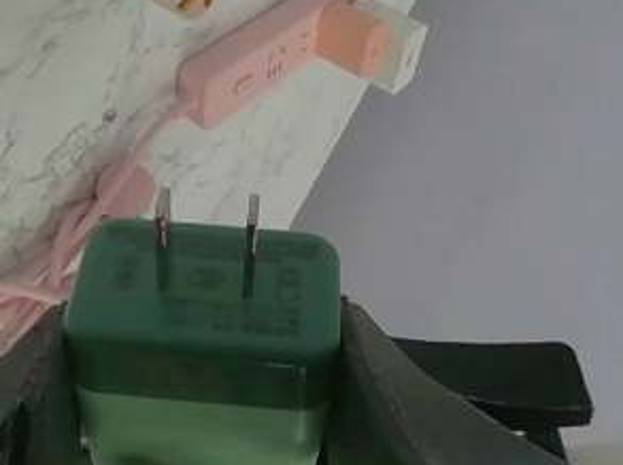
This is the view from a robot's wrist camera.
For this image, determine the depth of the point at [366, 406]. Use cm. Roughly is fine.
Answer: 11
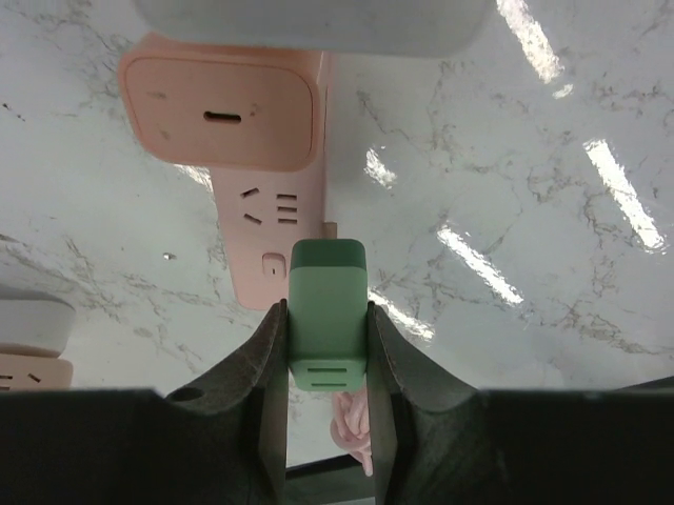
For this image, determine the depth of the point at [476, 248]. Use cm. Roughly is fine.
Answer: 21
